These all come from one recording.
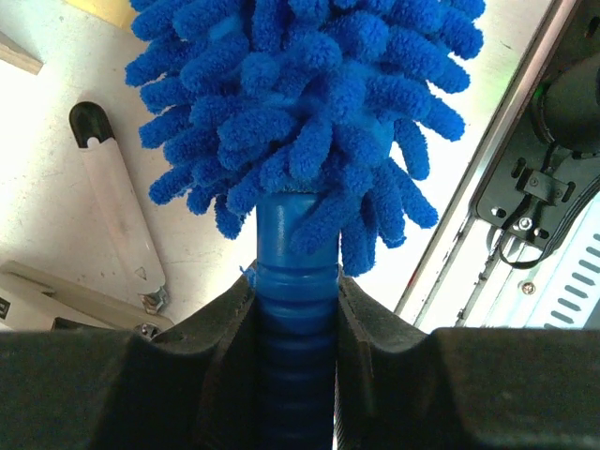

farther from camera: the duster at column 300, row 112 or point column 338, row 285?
point column 338, row 285
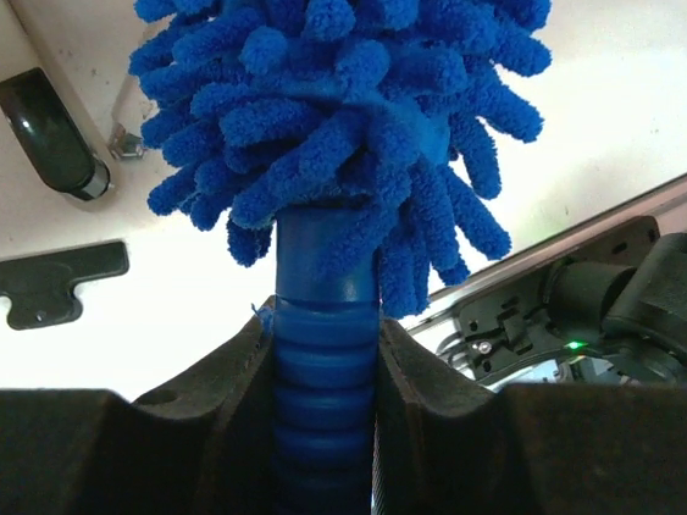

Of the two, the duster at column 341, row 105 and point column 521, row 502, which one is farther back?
the duster at column 341, row 105
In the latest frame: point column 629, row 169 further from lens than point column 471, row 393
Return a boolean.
true
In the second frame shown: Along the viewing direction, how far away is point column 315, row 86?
9.3 cm
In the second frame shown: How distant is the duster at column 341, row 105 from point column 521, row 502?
7.6 cm
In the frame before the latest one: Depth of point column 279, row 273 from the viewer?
10.6 cm
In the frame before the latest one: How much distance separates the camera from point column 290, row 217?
10.2 cm
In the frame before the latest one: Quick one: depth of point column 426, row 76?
9.0 cm
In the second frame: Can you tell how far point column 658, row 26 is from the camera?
39.8 cm
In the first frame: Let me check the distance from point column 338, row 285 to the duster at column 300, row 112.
5.2 cm
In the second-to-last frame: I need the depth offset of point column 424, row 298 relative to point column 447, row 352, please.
24.7 cm
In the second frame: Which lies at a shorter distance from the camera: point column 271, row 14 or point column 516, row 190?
point column 271, row 14
